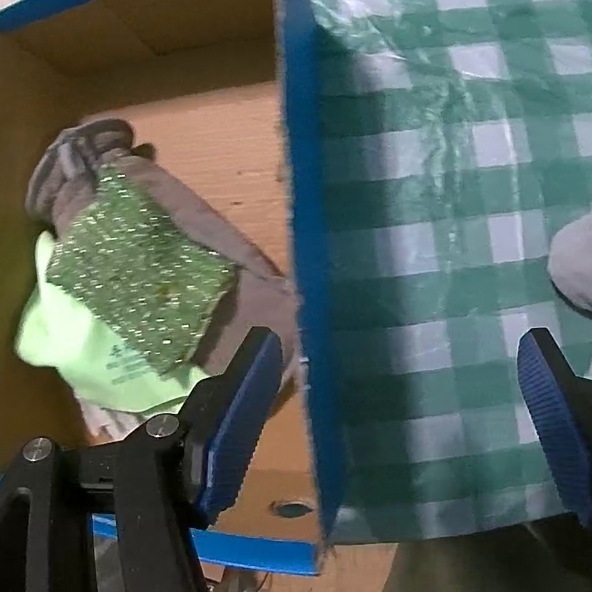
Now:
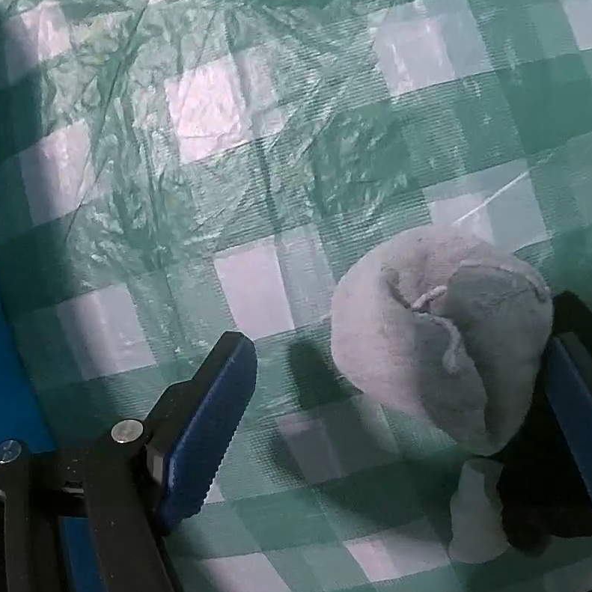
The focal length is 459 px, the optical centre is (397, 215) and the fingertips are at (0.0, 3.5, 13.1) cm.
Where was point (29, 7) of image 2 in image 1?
[375, 52]
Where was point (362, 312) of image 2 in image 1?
[570, 243]
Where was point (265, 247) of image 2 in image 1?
[517, 216]
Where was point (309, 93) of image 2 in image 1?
[544, 146]
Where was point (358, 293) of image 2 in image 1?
[566, 237]
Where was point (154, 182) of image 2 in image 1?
[463, 172]
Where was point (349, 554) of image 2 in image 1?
[515, 417]
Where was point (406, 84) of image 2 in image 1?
[587, 151]
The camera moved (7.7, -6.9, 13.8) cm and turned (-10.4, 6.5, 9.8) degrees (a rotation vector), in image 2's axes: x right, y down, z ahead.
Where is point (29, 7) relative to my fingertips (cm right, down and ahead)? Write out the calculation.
Match in image 1: (375, 52)
Lens distortion: too large to triangulate
Depth ≈ 12.4 cm
Right of the camera ≈ -14.6 cm
Down from the camera ≈ -8.2 cm
From the fingertips = (right, down, depth) − fingertips = (-14.6, -8.2, 12.4) − (0.0, 3.5, 13.1) = (-14.6, -11.7, -0.7) cm
Would the fingertips close on that exact spot? no
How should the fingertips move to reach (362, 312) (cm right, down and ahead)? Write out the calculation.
Match in image 1: (570, 243)
Lens distortion: small
Corrected for the turn = (570, 243) rotated by (10.4, -6.5, -9.8) degrees = (509, 135)
Shift in y = 135 − 312 = -177 px
Pixels from centre = 135 − 215 = -80 px
Depth = (focal length × move down − pixels from centre × move ahead) / shift = (459 × (-6.9) − (-80) × 13.8) / (-177) = (-3167.1 − (-1104)) / (-177) = -2063.1 / (-177) = 11.7 cm
Right of the camera = (x − centre x) × depth / focal length = (362 − 397) × 11.7 / 459 = -0.9 cm
Down from the camera = (y − centre y) × depth / focal length = (312 − 215) × 11.7 / 459 = 2.5 cm
From the fingertips = (right, down, depth) − fingertips = (-0.9, 2.5, 11.7) − (0.0, 3.5, 13.1) = (-0.9, -1.0, -1.4) cm
Would the fingertips close on that exact spot? maybe
